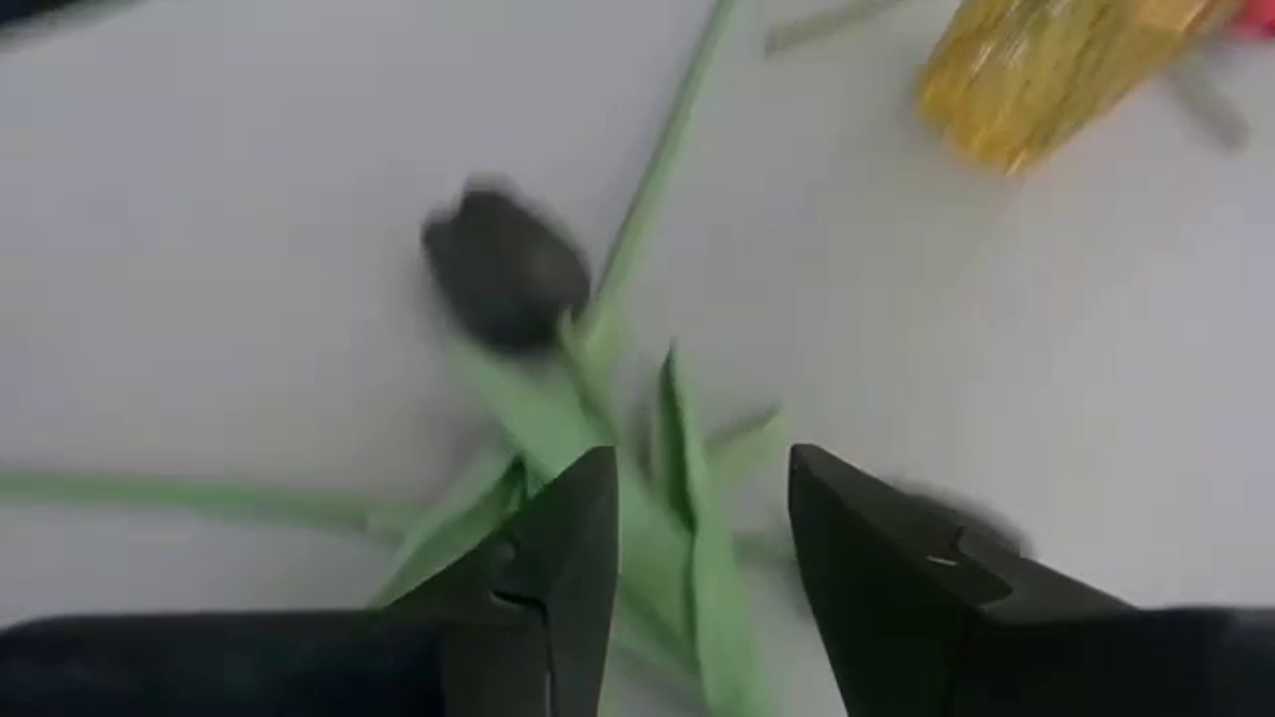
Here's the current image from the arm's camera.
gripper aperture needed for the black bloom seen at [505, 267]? Roughly 4.2 cm.
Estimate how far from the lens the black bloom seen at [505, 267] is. Approximately 16.0 cm.
